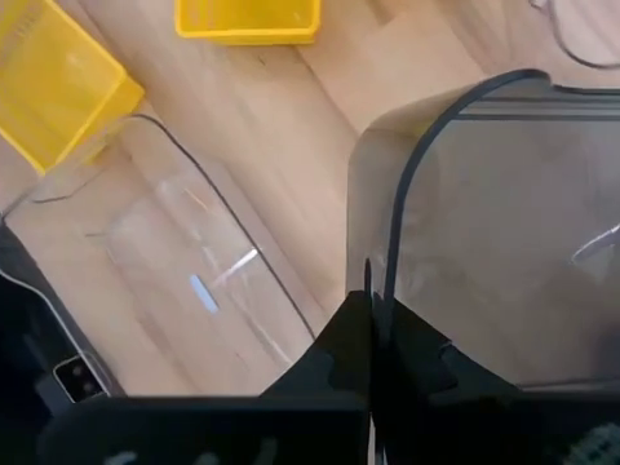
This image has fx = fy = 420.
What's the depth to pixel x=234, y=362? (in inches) It's about 15.6 inches away.
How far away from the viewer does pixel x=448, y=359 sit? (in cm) 6.8 centimeters from the camera.
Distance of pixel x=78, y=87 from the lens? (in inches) Depth: 16.2 inches.
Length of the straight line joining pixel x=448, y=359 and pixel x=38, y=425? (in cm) Straight line: 48.0 centimeters.
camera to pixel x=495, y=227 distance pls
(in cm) Looks like 16.1 centimeters.
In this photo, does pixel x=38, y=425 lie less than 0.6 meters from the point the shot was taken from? Yep.
